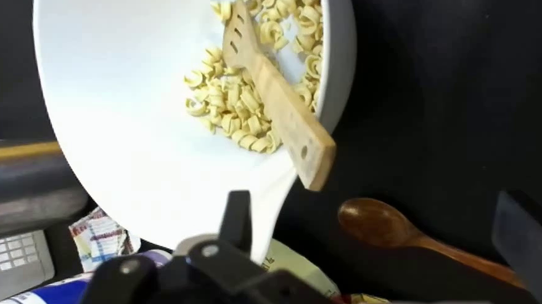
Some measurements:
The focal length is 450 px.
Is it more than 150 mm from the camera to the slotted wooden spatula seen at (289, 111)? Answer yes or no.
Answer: yes
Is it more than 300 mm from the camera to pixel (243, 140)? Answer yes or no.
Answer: yes
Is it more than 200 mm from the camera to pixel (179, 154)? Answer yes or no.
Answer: yes
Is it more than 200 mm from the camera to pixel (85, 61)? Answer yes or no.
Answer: yes
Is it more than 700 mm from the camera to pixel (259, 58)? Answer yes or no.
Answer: no
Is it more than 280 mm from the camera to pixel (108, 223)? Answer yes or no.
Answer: yes
